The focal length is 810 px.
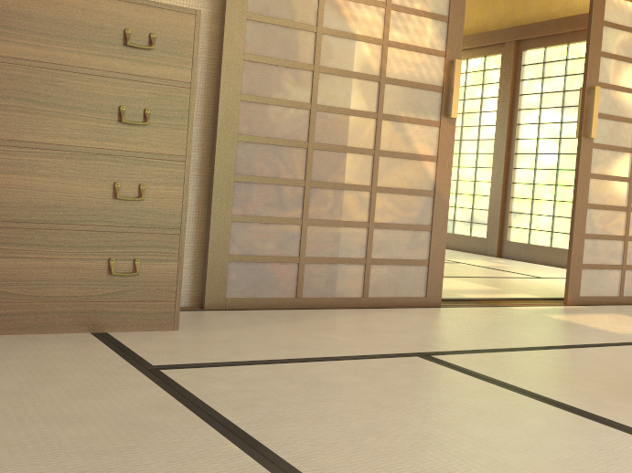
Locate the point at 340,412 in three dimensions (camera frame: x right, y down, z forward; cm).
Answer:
(6, 45, 210)

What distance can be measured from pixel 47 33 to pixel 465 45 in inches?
264

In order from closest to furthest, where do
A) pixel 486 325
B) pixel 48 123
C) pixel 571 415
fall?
pixel 571 415, pixel 48 123, pixel 486 325

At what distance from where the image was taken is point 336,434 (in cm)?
191

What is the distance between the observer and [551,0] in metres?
7.78

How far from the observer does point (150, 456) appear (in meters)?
1.68

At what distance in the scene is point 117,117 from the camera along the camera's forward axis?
2877 mm

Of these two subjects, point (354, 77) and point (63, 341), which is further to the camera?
point (354, 77)

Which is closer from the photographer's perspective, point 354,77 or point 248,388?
point 248,388

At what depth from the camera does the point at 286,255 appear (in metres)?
3.80

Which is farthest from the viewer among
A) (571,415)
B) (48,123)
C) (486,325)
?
(486,325)

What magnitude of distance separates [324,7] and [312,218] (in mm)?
992

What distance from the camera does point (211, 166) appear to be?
12.1 ft

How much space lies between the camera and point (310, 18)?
3.75 meters

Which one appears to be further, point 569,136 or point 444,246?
point 569,136

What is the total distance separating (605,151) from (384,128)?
1590 millimetres

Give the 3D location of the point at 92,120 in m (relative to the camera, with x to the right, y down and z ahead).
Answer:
(-0.77, -0.40, 2.84)

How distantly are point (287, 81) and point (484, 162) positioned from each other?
524 centimetres

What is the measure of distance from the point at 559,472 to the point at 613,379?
1095 mm

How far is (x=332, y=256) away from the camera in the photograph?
12.9 feet

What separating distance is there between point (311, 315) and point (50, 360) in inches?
55.3

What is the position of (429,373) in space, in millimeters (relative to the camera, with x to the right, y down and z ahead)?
(367, 444, 2615)

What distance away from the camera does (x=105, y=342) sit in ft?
9.03
